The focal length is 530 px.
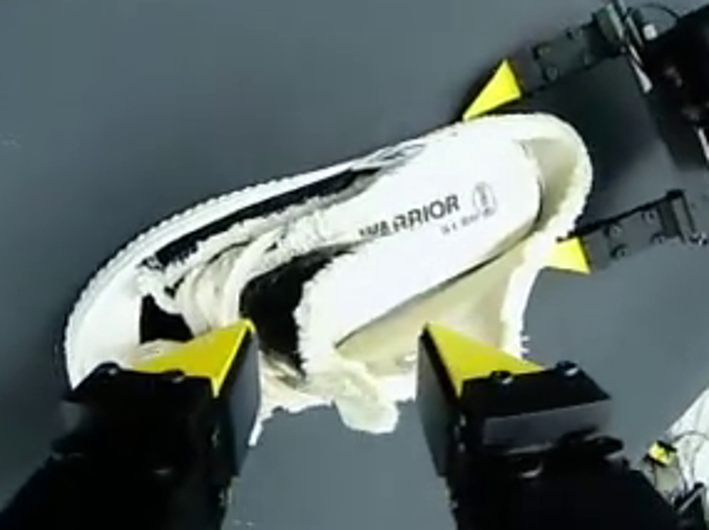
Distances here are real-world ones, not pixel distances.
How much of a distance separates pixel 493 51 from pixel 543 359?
183 millimetres

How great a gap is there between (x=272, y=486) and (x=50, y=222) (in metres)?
0.178

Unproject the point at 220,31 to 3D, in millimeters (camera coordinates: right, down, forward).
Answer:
(-70, -118, 244)

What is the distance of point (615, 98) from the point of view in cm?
29.8

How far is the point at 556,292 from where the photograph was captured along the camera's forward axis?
0.294 metres

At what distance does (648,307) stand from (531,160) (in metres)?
0.148

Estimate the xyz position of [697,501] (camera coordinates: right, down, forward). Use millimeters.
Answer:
(710, 555, 866)

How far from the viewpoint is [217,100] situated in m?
0.247

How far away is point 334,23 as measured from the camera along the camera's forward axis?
0.257m

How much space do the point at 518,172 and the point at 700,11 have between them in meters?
0.122

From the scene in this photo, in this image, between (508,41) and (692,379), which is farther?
(692,379)

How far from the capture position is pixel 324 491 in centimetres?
27.2

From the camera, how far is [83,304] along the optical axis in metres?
0.211

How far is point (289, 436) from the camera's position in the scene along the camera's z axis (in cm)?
26.6

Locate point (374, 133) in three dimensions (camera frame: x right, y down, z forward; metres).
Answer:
(0.010, -0.068, 0.265)

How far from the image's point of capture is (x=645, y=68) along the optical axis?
207 mm

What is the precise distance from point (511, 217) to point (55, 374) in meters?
0.245

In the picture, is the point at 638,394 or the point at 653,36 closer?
the point at 653,36

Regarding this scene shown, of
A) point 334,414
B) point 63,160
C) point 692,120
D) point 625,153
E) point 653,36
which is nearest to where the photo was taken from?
point 692,120

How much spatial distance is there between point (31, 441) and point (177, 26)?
240 mm

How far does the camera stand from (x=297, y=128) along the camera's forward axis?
0.256m

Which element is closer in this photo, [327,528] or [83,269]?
[83,269]

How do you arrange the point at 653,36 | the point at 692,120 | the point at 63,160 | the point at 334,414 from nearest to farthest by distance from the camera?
the point at 692,120 < the point at 653,36 < the point at 63,160 < the point at 334,414
